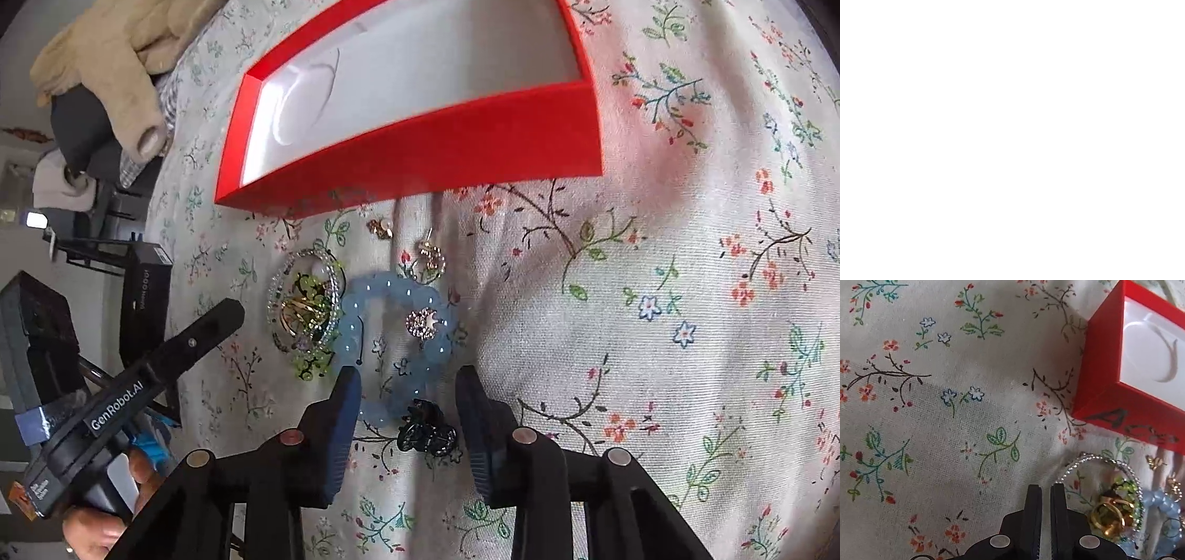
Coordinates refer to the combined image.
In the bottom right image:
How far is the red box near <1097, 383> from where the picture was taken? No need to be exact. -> 138 millimetres
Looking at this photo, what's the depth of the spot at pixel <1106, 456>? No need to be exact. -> 160 millimetres
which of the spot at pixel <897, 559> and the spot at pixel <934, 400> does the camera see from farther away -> The spot at pixel <934, 400>
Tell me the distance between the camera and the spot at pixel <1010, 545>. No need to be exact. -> 73 millimetres
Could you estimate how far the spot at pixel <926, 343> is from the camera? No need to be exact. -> 147 millimetres
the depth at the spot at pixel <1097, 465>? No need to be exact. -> 156 millimetres
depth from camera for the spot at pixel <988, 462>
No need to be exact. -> 139 millimetres
